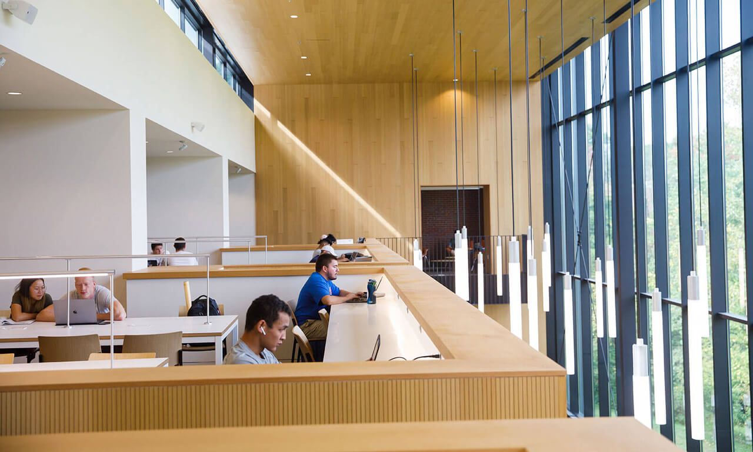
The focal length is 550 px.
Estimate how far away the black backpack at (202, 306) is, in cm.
432.0
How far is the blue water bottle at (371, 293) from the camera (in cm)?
453.9
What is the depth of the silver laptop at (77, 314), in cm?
393.8
